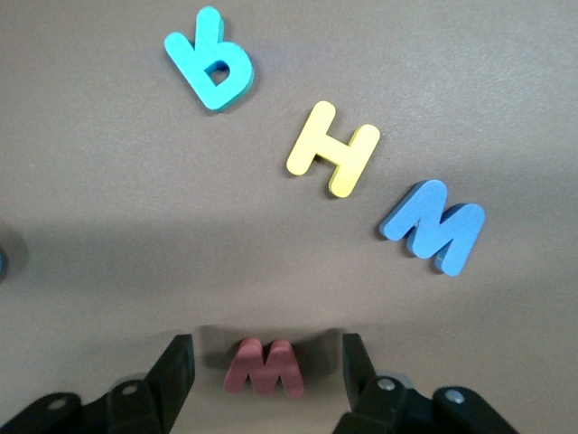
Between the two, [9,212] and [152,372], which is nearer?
[152,372]

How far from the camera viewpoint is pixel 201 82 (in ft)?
0.46

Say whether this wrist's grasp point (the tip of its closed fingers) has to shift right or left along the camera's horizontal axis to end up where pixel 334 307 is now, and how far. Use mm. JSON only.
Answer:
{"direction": "right", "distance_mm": 31}

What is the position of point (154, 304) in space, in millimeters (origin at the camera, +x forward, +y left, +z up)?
(160, 63, -39)

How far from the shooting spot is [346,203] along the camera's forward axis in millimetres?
153

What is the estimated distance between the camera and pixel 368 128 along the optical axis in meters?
0.14

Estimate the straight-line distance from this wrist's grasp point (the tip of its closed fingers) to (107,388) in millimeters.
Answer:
80

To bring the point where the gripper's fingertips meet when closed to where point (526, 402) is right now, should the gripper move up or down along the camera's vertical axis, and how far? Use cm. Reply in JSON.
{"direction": "down", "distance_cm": 2.8}

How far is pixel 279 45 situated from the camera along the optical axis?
14.4cm

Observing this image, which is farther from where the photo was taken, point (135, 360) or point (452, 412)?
point (135, 360)

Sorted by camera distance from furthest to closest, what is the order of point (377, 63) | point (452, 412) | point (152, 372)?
point (377, 63) > point (152, 372) > point (452, 412)

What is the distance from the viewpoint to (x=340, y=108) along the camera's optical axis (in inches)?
5.80

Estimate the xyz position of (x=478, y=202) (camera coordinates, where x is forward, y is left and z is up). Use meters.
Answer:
(0.152, -0.082, 0.007)

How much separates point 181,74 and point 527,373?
0.21 meters

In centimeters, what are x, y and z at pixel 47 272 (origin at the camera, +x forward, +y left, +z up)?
(15.8, 11.1, -2.5)

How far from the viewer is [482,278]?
157 mm

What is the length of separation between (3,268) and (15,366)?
0.157ft

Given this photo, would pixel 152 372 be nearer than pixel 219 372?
Yes

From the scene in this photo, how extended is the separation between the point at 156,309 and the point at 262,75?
0.375 feet

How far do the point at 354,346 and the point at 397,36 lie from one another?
12.8 cm

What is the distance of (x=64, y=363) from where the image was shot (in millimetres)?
164

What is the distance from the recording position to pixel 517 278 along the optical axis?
15.7cm

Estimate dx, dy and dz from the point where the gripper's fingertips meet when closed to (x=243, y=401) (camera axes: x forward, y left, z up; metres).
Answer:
(0.003, 0.012, -0.028)

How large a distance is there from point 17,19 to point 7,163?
0.06 metres

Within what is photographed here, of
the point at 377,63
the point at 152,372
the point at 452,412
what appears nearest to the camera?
the point at 452,412

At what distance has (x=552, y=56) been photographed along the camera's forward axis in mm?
144

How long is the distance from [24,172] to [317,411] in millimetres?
173
